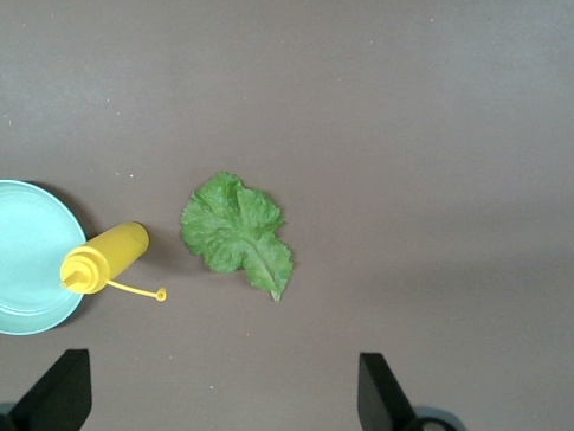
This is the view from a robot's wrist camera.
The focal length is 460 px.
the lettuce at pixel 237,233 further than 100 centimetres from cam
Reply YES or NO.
NO
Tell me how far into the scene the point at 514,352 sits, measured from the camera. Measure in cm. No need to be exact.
60
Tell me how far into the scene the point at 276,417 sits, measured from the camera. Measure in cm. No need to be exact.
61
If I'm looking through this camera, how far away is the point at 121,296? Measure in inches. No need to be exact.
23
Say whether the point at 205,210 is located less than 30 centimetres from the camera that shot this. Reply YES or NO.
NO
